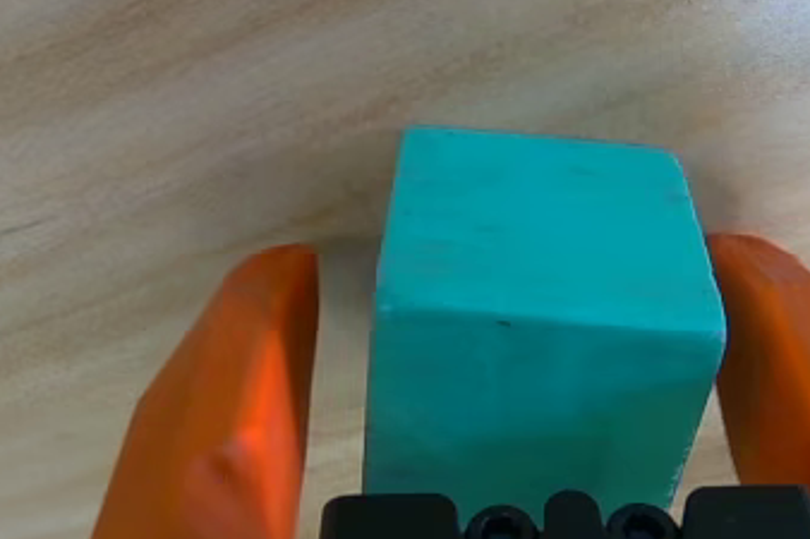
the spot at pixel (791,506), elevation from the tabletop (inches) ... 2.7
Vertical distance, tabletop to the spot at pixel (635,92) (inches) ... 0.0
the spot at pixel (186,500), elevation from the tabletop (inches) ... 2.4
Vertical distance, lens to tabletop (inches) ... 4.8
